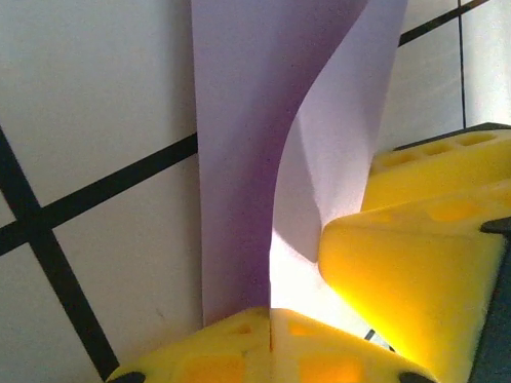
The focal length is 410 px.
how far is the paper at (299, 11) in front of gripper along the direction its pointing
The paper at (299, 11): 0.041m.
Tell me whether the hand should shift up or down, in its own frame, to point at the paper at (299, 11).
Move up.
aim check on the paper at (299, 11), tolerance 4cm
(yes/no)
No
